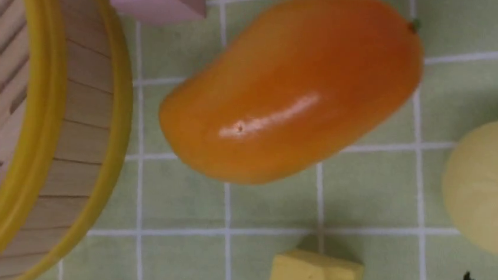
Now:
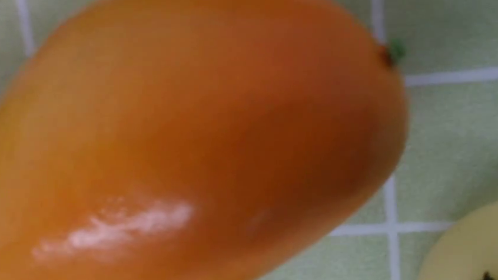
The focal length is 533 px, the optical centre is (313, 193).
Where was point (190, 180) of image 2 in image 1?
[315, 78]
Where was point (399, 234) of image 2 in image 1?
[422, 150]
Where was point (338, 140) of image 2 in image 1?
[386, 67]
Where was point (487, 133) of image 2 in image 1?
[474, 90]
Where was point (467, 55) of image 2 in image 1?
[463, 47]
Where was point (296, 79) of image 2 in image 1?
[368, 36]
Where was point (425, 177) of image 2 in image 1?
[439, 115]
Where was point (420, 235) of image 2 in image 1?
[434, 150]
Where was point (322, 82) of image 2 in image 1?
[380, 39]
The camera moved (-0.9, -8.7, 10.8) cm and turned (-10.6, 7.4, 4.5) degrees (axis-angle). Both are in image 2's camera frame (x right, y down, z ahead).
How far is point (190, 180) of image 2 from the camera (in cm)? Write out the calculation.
In image 1: (315, 78)
Lens distortion: small
With the camera's turn undone = (315, 78) rotated by (10.6, -7.4, -4.5) degrees = (230, -29)
Parallax in y = -29 - 180 = -209 px
Pixels from centre = -29 - 193 = -222 px
Depth = (focal length * move down - pixels from centre * move ahead) / parallax = (533 * (-8.7) - (-222) * 10.8) / (-209) = (-4637.1 - (-2397.6)) / (-209) = -2239.5 / (-209) = 10.7 cm
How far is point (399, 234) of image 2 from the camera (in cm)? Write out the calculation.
In image 1: (422, 150)
Lens distortion: small
With the camera's turn undone = (422, 150) rotated by (10.6, -7.4, -4.5) degrees = (346, 44)
Parallax in y = 44 - 234 = -190 px
Pixels from centre = 44 - 193 = -149 px
Depth = (focal length * move down - pixels from centre * move ahead) / parallax = (533 * (-8.7) - (-149) * 10.8) / (-190) = (-4637.1 - (-1609.2)) / (-190) = -3027.9 / (-190) = 15.9 cm
